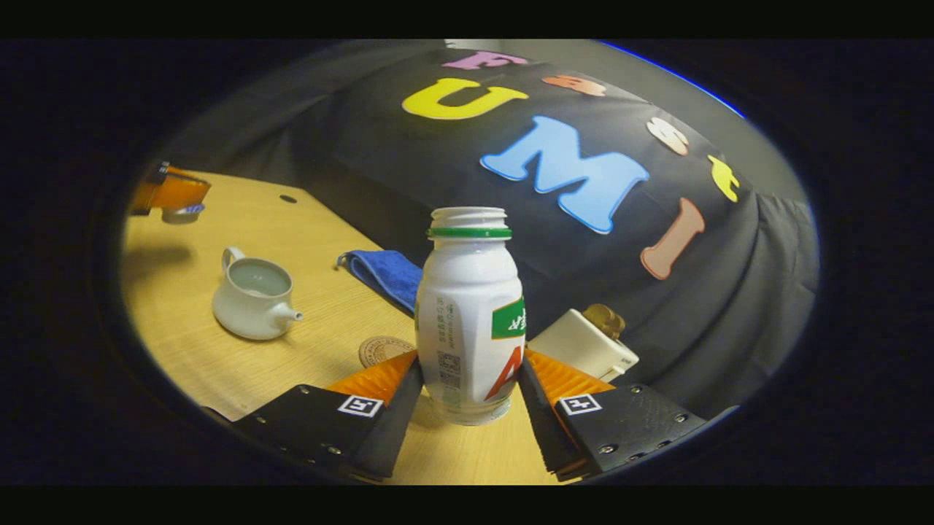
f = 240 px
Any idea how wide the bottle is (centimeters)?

~5.1 centimetres

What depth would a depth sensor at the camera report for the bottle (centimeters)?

~9.7 centimetres

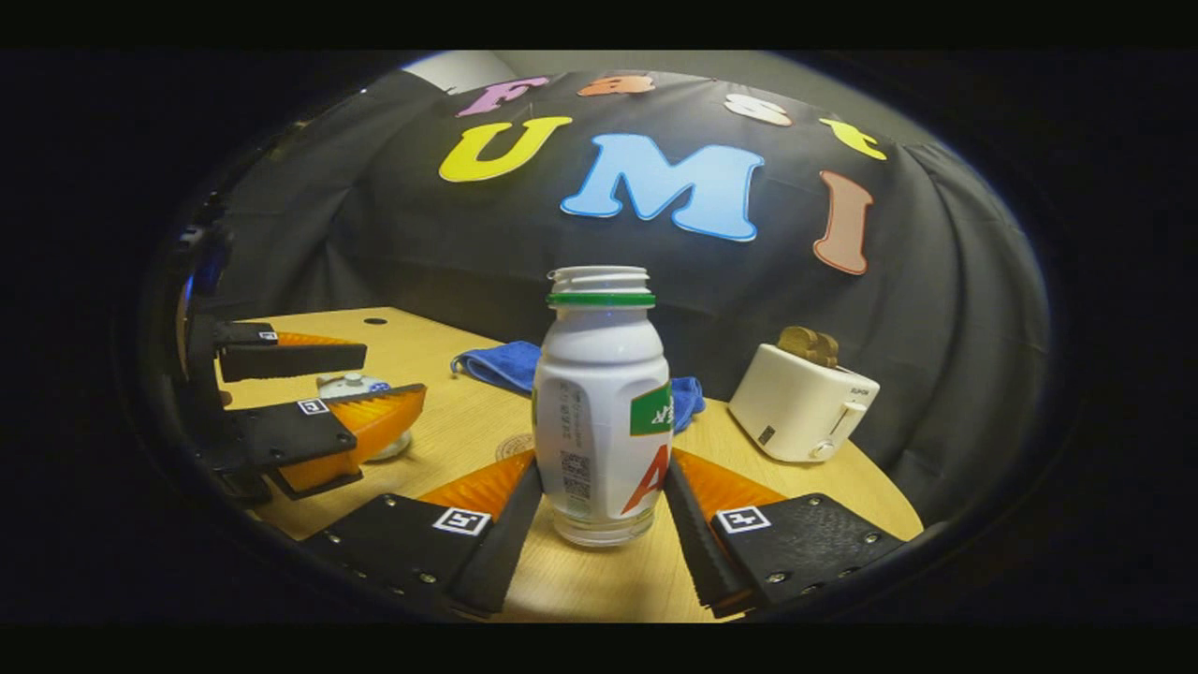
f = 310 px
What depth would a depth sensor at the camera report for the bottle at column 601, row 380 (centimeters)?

~9.7 centimetres

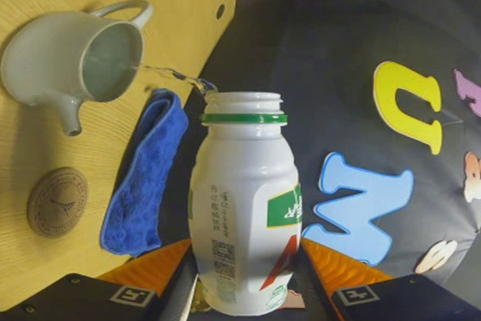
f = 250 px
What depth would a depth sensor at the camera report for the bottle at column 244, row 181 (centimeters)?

~9.7 centimetres

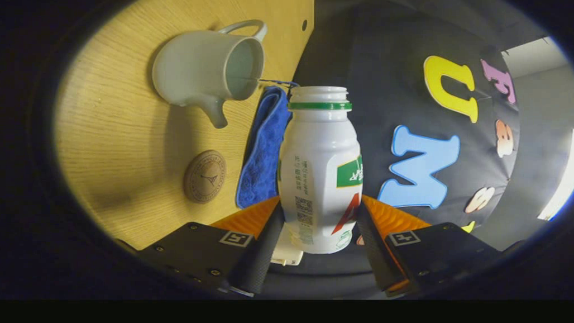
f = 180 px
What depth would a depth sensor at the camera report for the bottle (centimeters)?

~9.9 centimetres

